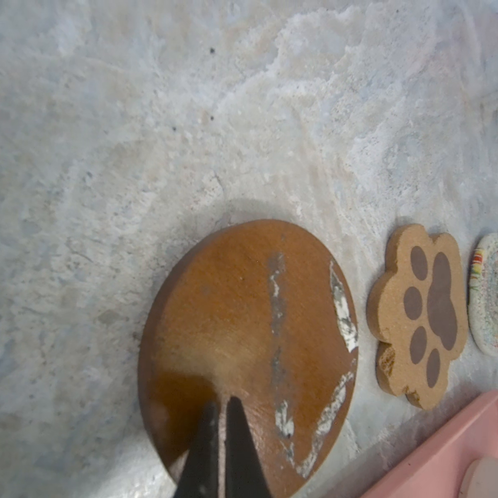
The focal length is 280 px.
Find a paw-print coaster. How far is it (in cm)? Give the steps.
Pixel: (416, 301)
Edges: (392, 393), (446, 233)
Apparent span = sqrt((446 - 392)^2 + (393 - 233)^2) = 169 px
True span: about 11.4 cm
Depth = focal length * true span / apparent span = 280 * 11.4 / 169 = 18.9 cm
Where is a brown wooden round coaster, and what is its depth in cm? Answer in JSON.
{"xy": [250, 330], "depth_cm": 10.5}
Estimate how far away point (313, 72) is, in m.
0.142
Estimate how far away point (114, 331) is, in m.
0.090
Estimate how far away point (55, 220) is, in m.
0.083
